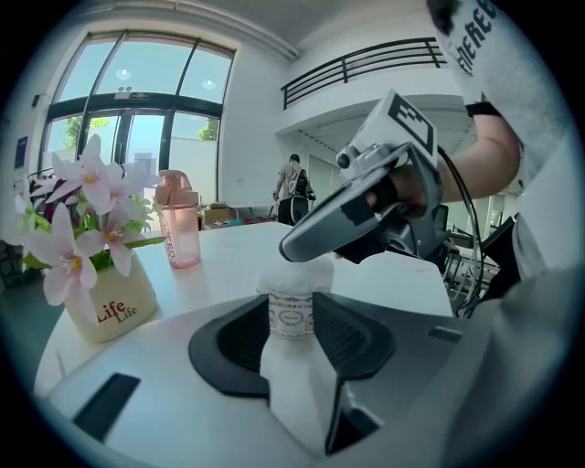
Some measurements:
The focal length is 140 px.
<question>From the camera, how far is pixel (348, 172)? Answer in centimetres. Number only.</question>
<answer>14.6</answer>
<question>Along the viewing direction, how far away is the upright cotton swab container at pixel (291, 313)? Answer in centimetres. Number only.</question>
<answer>11.0</answer>
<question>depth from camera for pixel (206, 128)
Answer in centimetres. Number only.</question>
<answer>196.6</answer>
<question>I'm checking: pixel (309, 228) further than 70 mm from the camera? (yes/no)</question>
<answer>yes</answer>
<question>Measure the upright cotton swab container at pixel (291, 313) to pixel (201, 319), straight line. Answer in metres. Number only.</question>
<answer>0.118</answer>
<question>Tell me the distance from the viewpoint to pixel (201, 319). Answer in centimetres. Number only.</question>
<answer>13.4</answer>
